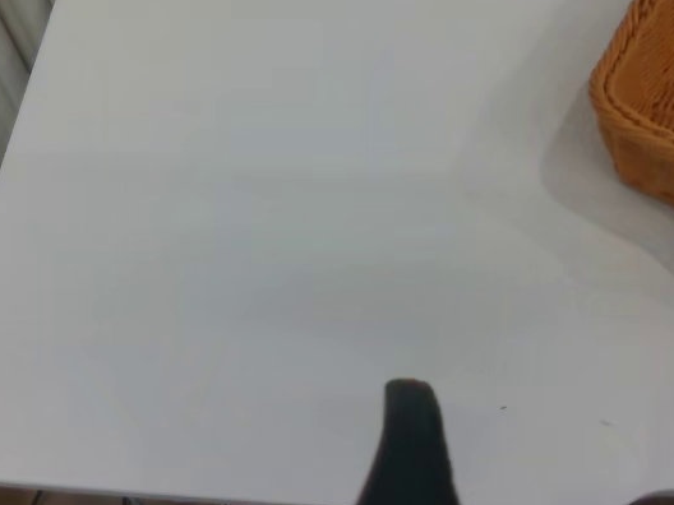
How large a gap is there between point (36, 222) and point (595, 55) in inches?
16.99

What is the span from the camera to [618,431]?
18.78 inches

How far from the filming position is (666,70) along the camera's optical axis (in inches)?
21.94

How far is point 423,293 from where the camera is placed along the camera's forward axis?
0.520 metres

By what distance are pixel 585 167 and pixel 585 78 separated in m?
0.080

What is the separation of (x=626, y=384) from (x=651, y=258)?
92mm

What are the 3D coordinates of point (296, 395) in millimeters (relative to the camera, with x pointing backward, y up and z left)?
(-491, -90, 25)

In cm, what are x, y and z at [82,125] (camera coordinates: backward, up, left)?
(-58.8, 9.6, 19.1)

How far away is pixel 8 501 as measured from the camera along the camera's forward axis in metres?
1.372

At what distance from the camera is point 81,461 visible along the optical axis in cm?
47.6

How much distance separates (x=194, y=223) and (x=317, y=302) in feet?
0.349

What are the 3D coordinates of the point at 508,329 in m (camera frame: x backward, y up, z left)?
(-0.507, -0.050, -0.110)

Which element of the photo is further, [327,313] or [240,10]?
[240,10]

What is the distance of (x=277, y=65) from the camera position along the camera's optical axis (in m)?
0.608

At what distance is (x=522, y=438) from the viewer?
0.476 m

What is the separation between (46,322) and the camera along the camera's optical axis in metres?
0.517

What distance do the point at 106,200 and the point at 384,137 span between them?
0.678ft

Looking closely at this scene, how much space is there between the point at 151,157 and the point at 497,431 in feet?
1.014

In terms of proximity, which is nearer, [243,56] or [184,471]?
[184,471]

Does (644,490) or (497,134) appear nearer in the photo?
(644,490)

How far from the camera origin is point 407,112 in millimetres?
585
